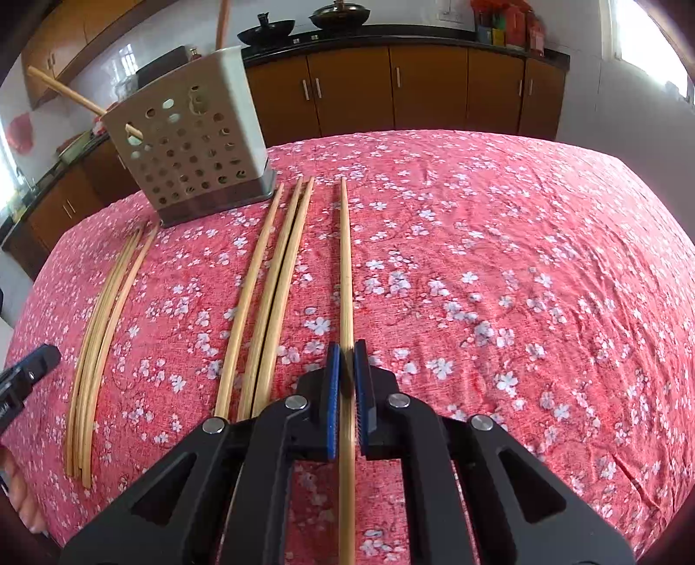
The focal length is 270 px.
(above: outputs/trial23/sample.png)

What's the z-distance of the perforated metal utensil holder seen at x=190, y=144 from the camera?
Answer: 17.5 cm
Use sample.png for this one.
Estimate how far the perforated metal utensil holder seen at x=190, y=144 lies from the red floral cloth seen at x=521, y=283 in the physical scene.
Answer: 27.0 cm
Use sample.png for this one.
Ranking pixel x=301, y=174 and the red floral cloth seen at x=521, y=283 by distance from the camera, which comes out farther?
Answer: pixel x=301, y=174
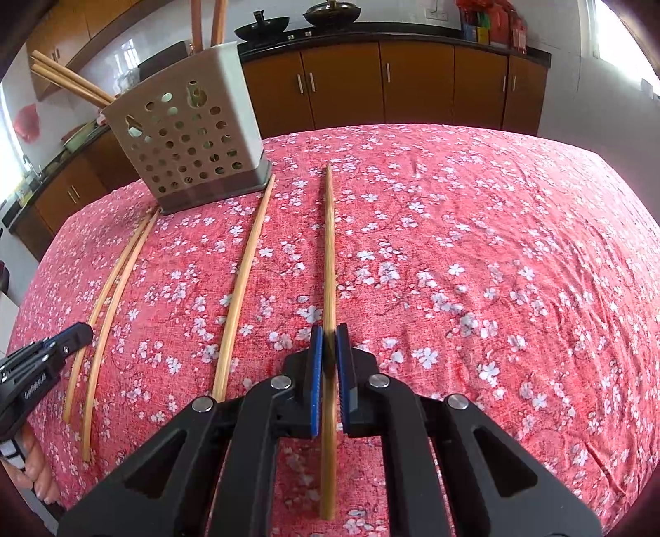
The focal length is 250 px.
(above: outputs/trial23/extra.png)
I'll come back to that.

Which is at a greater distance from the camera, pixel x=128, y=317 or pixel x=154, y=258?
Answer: pixel x=154, y=258
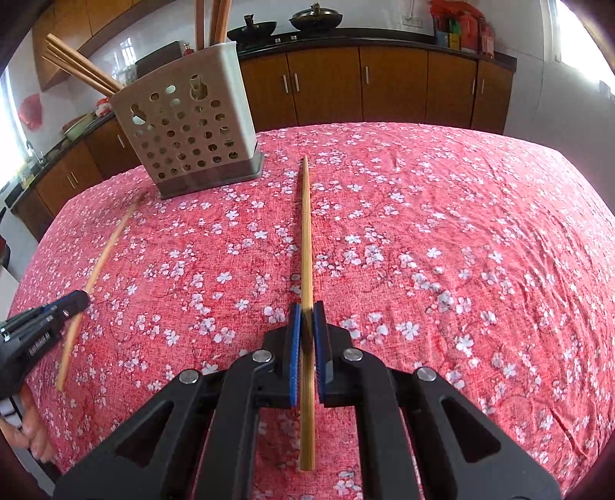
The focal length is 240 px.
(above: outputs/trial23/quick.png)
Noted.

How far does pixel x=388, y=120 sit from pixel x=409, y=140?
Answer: 121.9 cm
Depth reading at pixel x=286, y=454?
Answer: 8.5 cm
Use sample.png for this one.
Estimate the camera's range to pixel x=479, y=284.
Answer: 15.0 cm
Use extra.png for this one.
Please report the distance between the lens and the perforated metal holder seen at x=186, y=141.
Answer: 18.0 cm
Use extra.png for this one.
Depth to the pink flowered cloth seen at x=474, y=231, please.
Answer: 16.8 cm
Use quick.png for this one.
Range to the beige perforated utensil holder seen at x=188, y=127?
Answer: 18.5 cm
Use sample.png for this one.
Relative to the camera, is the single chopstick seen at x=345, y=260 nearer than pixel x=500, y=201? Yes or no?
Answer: yes
